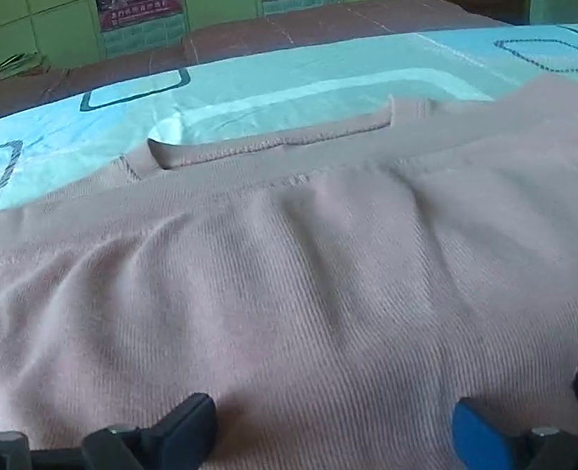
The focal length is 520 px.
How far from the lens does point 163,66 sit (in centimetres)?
155.3

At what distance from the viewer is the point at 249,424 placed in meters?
0.154

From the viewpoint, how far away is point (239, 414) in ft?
0.518

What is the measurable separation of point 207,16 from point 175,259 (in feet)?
7.619

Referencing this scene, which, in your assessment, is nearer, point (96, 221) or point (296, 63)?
point (96, 221)

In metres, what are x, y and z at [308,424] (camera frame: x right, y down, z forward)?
(0.006, 0.058, 0.154)

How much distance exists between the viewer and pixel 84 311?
0.201 m

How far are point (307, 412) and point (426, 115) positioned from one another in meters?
0.244

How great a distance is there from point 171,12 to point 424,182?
228.7 cm

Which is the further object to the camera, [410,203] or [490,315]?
[410,203]

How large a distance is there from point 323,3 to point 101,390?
2512mm

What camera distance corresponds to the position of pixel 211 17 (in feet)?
7.464

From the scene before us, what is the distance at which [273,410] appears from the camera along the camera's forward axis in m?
0.158

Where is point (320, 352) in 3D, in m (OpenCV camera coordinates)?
(0.010, 0.039, 0.173)

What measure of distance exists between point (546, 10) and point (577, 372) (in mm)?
3737

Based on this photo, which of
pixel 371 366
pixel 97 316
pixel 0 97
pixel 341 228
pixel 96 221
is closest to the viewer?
pixel 371 366

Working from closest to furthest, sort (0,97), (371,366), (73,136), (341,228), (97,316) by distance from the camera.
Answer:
(371,366) → (97,316) → (341,228) → (73,136) → (0,97)

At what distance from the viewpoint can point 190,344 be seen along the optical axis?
0.184 m

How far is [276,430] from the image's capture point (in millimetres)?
153

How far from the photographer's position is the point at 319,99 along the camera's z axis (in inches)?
15.52

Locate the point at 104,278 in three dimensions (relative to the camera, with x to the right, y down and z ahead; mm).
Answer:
(-80, 17, 217)

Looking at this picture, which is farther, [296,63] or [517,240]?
[296,63]

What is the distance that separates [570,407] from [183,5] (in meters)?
2.424
